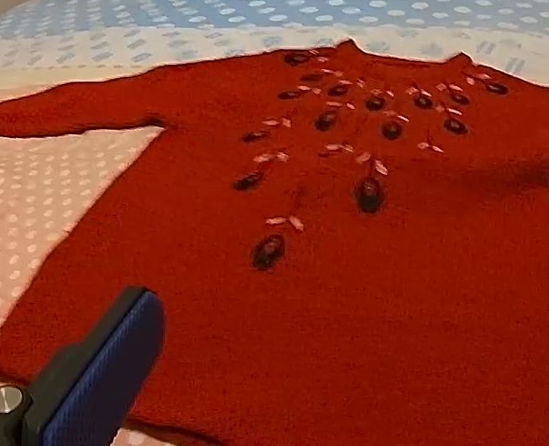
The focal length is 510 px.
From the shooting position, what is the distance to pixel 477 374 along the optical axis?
0.823 ft

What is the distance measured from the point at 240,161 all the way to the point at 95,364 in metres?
0.355

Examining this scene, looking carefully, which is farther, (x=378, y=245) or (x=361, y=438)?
(x=378, y=245)

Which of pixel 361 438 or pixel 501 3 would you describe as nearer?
pixel 361 438

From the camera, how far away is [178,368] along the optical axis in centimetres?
28.4

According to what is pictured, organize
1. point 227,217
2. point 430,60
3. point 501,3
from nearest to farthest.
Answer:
1. point 227,217
2. point 430,60
3. point 501,3

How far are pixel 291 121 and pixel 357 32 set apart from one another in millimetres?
280

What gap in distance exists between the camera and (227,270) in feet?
1.109

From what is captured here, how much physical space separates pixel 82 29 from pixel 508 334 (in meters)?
0.903

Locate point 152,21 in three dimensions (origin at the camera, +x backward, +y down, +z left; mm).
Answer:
(-859, -351, 232)

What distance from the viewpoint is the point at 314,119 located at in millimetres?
490

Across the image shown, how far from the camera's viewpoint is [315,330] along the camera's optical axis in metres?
0.292

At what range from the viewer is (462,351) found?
0.263 m

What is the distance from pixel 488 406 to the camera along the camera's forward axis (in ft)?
0.774

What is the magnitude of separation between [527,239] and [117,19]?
84.7 cm

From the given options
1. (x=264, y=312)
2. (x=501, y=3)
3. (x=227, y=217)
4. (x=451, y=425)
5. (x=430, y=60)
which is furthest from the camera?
(x=501, y=3)

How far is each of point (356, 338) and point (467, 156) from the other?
0.204 meters

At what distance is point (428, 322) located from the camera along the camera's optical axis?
0.928ft

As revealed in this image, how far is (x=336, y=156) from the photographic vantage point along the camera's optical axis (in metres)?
0.424

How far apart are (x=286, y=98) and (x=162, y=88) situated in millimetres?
162

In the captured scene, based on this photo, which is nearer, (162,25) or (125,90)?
(125,90)

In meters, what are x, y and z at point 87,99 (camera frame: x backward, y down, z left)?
(-0.597, -0.143, 0.238)

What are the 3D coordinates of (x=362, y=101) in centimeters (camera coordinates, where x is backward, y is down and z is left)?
(-51.7, -12.6, -9.1)
